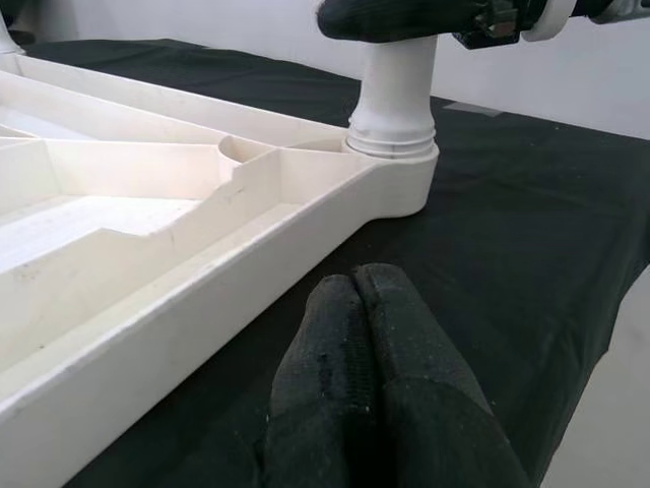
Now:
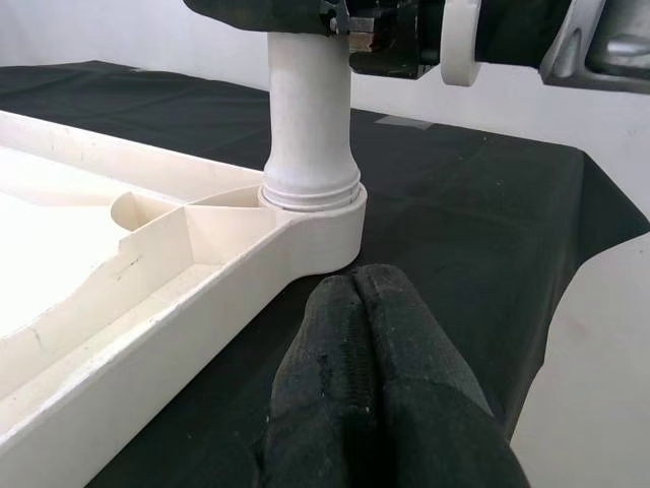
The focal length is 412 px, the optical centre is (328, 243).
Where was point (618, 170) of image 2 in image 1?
out of view
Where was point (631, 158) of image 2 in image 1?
out of view
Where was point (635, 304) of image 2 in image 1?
out of view
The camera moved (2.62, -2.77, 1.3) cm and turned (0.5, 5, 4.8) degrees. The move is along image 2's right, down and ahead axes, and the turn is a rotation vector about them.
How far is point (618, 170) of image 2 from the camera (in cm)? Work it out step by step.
Match in image 1: out of view, so can't triangulate
Depth: about 48.5 cm
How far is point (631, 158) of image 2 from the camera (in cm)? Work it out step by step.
Match in image 1: out of view, so can't triangulate
Depth: about 47.3 cm
